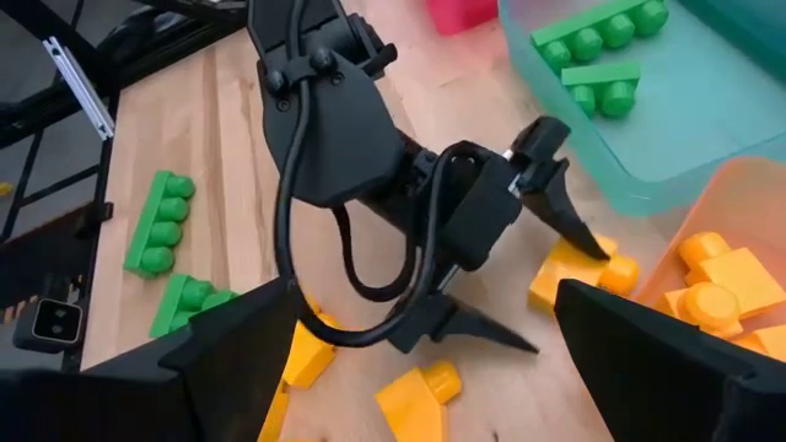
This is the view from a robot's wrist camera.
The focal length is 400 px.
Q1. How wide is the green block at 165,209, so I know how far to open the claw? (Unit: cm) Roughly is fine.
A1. About 5 centimetres.

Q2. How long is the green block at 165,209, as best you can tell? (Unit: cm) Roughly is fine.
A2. About 12 centimetres.

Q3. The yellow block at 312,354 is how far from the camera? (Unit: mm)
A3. About 316 millimetres.

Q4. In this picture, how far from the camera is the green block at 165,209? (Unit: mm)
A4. About 447 millimetres.

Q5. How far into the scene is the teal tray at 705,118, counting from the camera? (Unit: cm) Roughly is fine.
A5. About 34 centimetres.

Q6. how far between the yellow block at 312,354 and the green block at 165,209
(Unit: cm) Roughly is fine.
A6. About 26 centimetres.

